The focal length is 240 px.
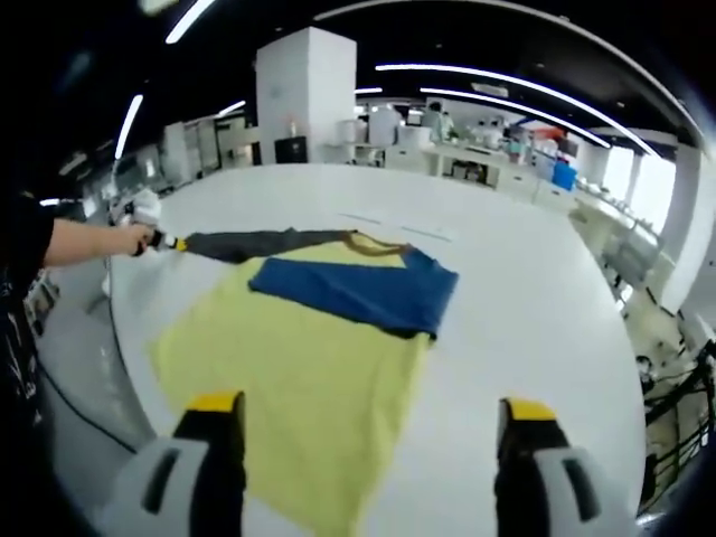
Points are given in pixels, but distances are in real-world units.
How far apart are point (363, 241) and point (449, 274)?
0.587 feet

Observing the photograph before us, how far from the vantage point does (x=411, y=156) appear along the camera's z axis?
83.60 inches

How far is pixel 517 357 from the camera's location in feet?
0.789

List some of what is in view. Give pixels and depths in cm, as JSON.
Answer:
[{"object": "white table", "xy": [525, 314], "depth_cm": 29.4}, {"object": "sleeve", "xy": [263, 239], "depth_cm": 46.4}, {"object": "pillar", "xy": [303, 102], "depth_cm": 210.3}, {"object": "yellow shirt", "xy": [302, 370], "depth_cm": 23.8}]

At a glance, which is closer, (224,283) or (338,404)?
(338,404)

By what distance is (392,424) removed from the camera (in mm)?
192

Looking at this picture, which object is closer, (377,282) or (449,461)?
(449,461)

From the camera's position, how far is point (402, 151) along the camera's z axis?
2.137 meters

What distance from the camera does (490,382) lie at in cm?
22.0

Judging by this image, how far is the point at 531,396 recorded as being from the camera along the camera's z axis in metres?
0.197

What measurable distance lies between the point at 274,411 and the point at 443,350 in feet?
0.644

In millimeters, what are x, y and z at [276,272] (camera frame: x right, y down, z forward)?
(-150, -26, 369)

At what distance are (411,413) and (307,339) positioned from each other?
0.146m

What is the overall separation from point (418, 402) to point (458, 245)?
0.336 meters

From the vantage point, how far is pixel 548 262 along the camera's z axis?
0.406 metres

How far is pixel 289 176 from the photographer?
95.3 centimetres

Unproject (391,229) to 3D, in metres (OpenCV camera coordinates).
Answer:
(0.050, -0.125, 0.494)
